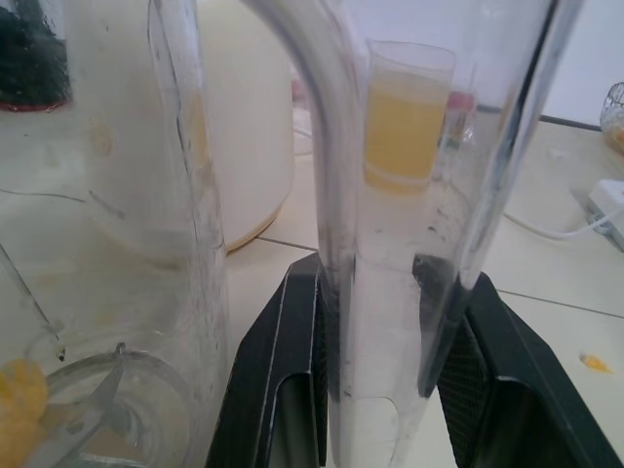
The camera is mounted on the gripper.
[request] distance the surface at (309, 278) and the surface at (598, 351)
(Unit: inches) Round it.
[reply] 8 in
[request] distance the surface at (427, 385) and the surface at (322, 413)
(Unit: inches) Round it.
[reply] 1 in
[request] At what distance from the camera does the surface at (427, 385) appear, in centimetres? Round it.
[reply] 8 cm
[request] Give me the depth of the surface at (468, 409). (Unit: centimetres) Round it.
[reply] 6 cm
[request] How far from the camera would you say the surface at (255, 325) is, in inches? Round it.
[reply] 3 in
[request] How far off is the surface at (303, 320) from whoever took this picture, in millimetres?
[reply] 66 mm
